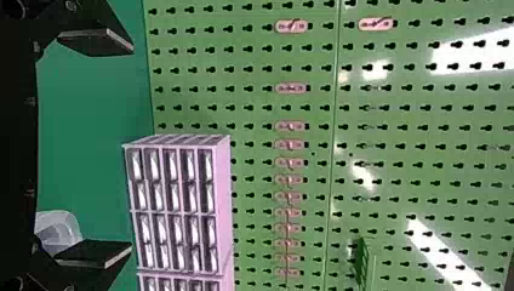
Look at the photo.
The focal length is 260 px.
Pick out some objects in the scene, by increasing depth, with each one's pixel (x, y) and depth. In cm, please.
- clear plastic container: [57, 230], 29.1 cm
- pink pegboard hook: [372, 23], 62.2 cm
- pink pegboard hook: [292, 26], 64.1 cm
- pink pegboard hook: [285, 87], 67.8 cm
- green pegboard: [372, 140], 68.5 cm
- pink pegboard hook: [280, 125], 70.2 cm
- pink pegboard hook: [284, 144], 71.3 cm
- pink pegboard hook: [284, 163], 72.4 cm
- pink pegboard hook: [284, 180], 73.5 cm
- pink pegboard hook: [292, 198], 74.5 cm
- pink pegboard hook: [292, 212], 75.4 cm
- pink pegboard hook: [284, 228], 76.8 cm
- pink pegboard hook: [287, 243], 77.5 cm
- pink pegboard hook: [280, 257], 79.0 cm
- pink pegboard hook: [286, 272], 79.8 cm

